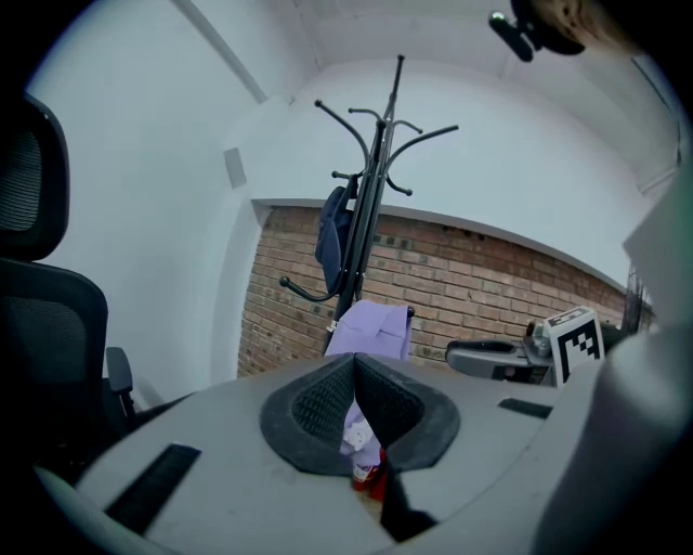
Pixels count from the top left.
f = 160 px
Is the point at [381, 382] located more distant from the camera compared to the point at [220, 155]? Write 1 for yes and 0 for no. 0
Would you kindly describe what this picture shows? A wide-angle view past a gripper's dark fingers shows a black coat stand with fabric items hanging from it, a black mesh-backed chair to the left, and a brick and white wall behind.
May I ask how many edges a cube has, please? Twelve edges.
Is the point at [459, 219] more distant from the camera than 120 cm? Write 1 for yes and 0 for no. 0
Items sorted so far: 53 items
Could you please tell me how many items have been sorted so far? So far, 53 items have been sorted.
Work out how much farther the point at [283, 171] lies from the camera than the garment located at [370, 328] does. Roughly 50.4 cm farther from the camera.
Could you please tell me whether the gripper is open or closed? It looks mostly closed, with the fingertips touching.
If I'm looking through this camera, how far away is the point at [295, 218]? I'd estimate 89.2 cm.
